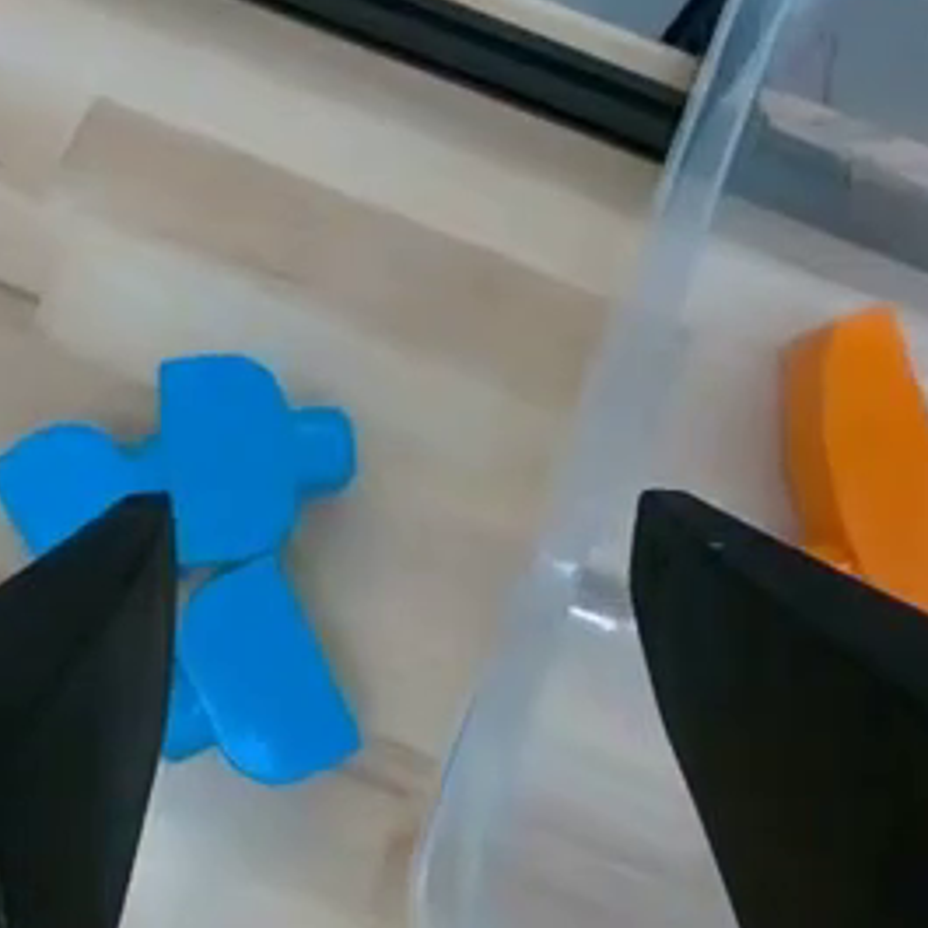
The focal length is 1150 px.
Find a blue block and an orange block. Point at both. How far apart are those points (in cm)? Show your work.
Blue block: pixel (246, 646), depth ≈ 33.9 cm
Orange block: pixel (877, 492), depth ≈ 34.9 cm
Difference in the image plane ≈ 19.8 cm
Depth difference = 34.9 − 33.9 = 1.0 cm
Straight-line distance = √(difference in the image plane² + depth difference²) = √(19.8² + 1.0²) = 19.8 cm
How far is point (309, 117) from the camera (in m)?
0.40
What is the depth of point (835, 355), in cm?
35.8
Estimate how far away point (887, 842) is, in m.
0.07
